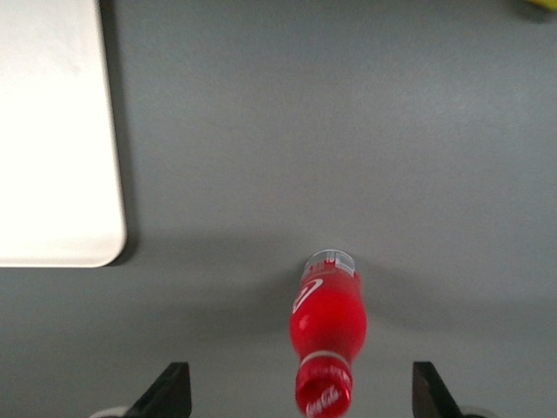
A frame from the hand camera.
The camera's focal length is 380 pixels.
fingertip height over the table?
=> 20 centimeters
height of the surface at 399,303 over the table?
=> 0 centimeters
